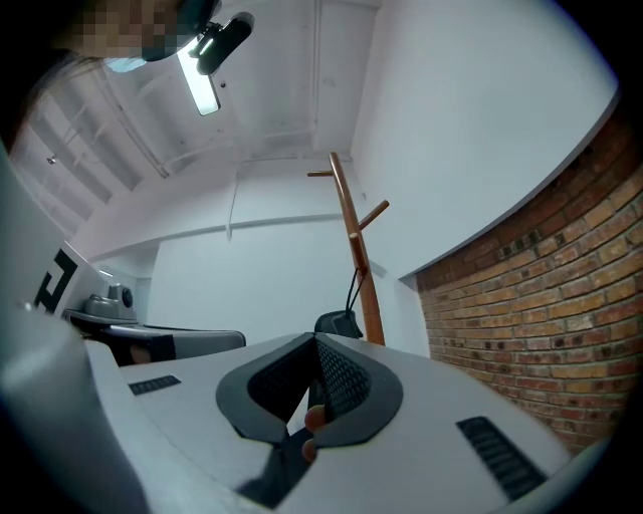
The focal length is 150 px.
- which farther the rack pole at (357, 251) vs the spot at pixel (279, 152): the spot at pixel (279, 152)
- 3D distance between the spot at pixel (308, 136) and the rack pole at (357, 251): 203 centimeters
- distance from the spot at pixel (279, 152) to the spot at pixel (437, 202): 193 centimeters
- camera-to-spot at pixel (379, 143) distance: 108 centimeters
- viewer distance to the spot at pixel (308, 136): 161 centimeters
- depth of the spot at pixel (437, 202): 64 centimeters
